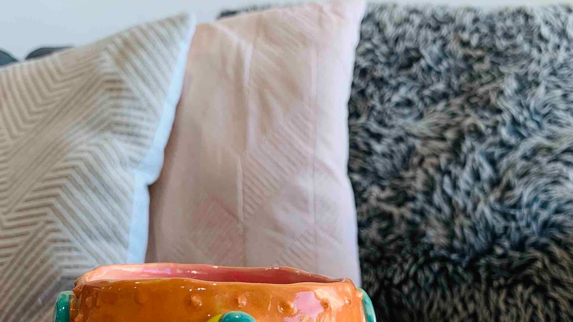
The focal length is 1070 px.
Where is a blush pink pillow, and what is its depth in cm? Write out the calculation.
Pixel: (262, 144)
Edge pixels: (237, 264), (297, 6)
Apparent size = sqrt((297 - 237)^2 + (264 - 6)^2) = 265 px
Real size: about 30.2 cm
Depth = focal length * real size / apparent size = 1070 * 30.2 / 265 = 121.9 cm
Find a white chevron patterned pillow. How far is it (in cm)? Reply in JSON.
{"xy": [62, 180], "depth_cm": 114.7}
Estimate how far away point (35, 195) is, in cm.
115.5
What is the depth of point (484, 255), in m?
1.166
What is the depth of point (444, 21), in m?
1.290
